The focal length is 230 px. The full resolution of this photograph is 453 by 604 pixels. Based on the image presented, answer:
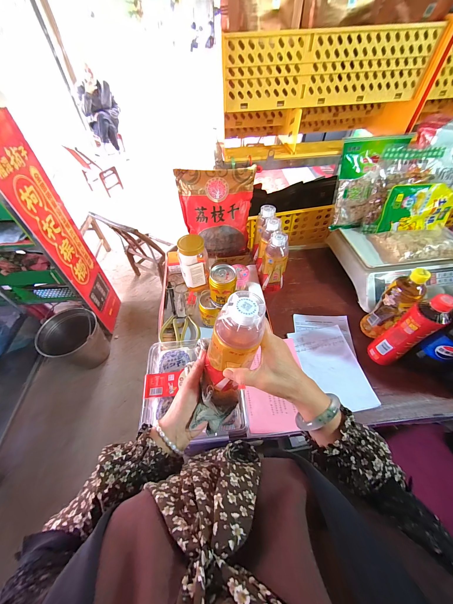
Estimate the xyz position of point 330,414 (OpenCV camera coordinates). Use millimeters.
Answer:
(132, 143, 287)

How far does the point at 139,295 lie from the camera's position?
5.446 ft

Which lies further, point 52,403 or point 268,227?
point 52,403

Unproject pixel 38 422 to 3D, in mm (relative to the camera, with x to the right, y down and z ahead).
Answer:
(-897, 575, 1080)

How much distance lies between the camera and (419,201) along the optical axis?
0.56m

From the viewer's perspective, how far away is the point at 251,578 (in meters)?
0.15

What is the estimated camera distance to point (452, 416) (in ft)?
1.44

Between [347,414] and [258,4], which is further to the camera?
[258,4]

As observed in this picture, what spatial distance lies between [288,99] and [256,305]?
0.53m

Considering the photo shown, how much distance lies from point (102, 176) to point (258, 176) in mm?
1609

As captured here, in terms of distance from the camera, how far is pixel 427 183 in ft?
1.84

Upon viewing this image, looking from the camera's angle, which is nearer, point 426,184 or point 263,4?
point 263,4

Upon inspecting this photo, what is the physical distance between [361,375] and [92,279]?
53.31 inches

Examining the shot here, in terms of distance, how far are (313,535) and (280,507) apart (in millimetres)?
28

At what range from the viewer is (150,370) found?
483mm

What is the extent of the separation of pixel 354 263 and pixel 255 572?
64.7cm

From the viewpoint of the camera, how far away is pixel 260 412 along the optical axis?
46.9 cm

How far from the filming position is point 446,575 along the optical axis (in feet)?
0.47

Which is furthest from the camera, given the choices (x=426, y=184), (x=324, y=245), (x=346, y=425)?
(x=324, y=245)

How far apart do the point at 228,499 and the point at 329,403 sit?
0.574ft

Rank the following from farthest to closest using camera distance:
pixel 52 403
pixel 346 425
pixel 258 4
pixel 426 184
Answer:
pixel 52 403
pixel 426 184
pixel 258 4
pixel 346 425

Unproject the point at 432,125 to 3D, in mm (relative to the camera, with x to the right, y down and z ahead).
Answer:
(484, -415, 531)

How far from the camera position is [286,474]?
22.9 centimetres
